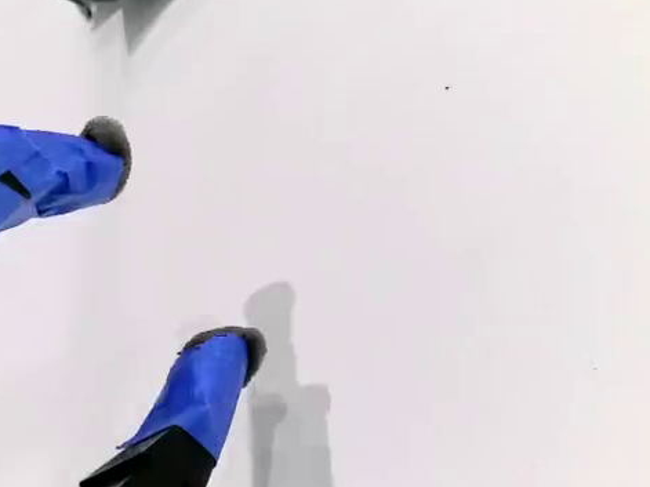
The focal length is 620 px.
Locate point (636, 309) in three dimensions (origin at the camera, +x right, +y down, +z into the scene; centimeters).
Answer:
(5.8, 1.2, 12.1)

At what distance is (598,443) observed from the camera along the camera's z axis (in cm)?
11.8

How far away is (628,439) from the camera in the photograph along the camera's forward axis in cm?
11.6

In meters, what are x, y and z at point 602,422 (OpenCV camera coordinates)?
(0.051, 0.033, 0.119)

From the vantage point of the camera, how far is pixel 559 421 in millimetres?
123

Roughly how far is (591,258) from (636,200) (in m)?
0.01

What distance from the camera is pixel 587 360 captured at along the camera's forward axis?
0.12 meters

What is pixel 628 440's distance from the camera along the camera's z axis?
0.12 m

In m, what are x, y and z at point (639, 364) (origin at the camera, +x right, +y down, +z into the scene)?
(0.057, 0.022, 0.118)

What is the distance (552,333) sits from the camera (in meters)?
0.13

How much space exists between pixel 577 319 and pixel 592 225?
0.02m

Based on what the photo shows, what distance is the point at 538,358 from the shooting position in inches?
5.05

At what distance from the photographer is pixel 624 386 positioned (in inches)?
4.65

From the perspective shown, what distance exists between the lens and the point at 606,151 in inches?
5.20
